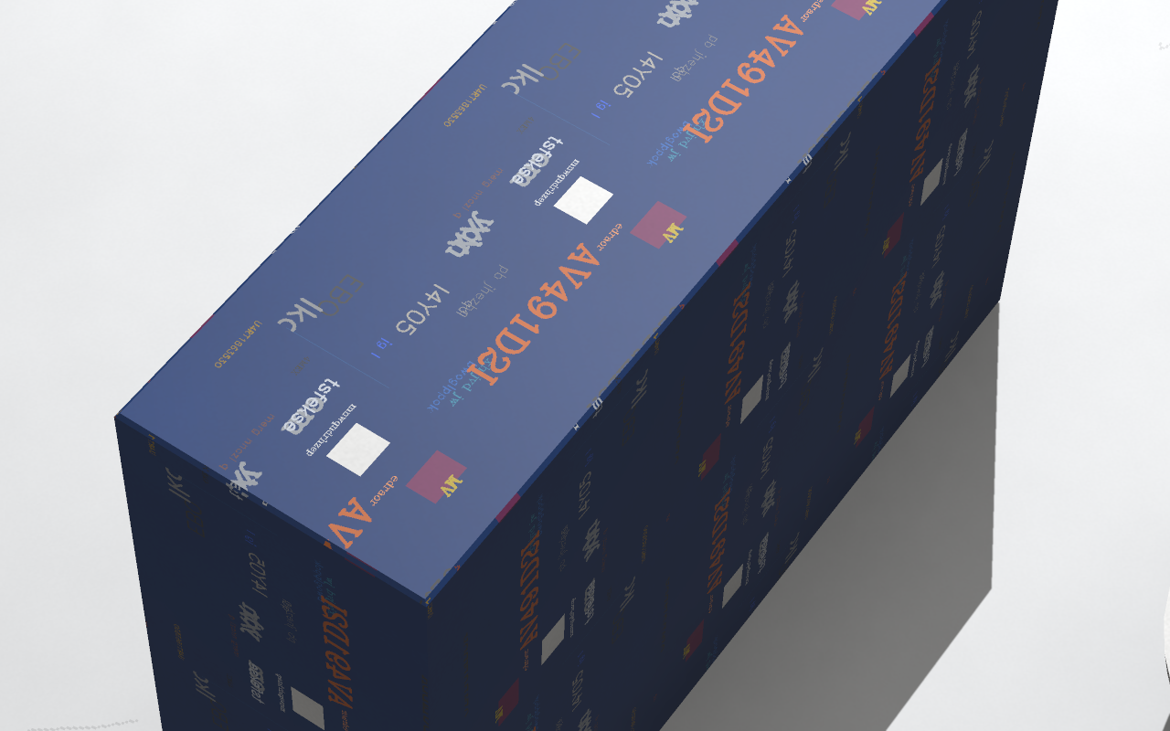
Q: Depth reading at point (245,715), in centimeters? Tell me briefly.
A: Looks like 65.1cm.
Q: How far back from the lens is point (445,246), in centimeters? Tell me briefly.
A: Looks like 61.8cm.
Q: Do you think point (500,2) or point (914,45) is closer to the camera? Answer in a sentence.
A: That's point (914,45).
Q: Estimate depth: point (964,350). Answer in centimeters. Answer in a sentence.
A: That's 79.9cm.
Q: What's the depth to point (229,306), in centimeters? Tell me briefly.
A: Close to 60.9cm.
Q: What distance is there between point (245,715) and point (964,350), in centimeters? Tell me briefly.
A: Close to 22.4cm.
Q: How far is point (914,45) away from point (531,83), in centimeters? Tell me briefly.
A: Roughly 7.4cm in a straight line.
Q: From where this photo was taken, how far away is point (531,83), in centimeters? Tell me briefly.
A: Maybe 64.1cm.
